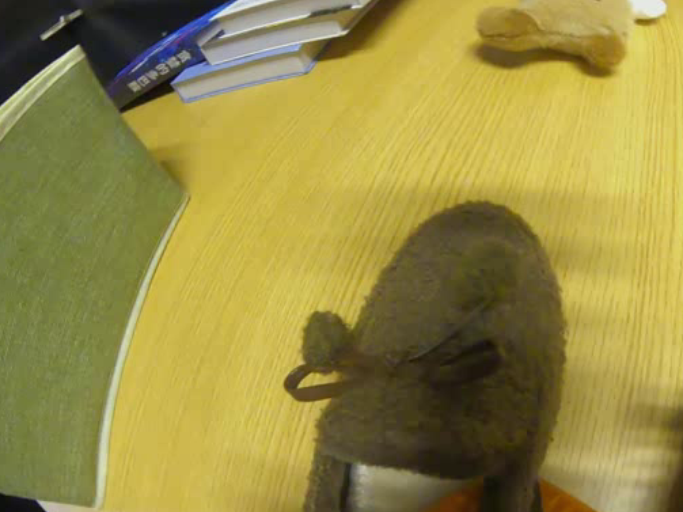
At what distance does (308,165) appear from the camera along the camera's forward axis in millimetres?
318

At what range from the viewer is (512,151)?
258 millimetres

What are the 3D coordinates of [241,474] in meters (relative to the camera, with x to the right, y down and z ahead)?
(-0.064, 0.125, 0.208)

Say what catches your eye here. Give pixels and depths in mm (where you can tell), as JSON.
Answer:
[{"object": "green fabric storage box", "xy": [30, 289]}, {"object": "round wooden table", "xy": [668, 196], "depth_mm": 200}, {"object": "tan plush toy", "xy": [573, 12], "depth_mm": 258}]

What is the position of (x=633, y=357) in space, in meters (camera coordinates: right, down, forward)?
(0.127, 0.052, 0.162)

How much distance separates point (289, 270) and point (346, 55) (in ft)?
0.918

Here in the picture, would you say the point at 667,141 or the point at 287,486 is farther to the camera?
the point at 667,141

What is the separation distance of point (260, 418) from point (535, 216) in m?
0.194

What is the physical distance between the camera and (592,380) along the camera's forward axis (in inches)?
6.46

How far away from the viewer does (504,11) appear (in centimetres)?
28.2

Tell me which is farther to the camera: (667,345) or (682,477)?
(667,345)

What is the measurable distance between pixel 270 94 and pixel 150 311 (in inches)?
9.75

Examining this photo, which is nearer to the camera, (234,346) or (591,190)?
(591,190)

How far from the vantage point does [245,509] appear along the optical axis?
19.7cm

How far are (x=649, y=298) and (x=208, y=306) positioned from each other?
255 millimetres

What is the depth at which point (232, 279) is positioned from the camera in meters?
0.282

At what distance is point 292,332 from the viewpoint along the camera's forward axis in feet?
0.790

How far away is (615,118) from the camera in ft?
0.813
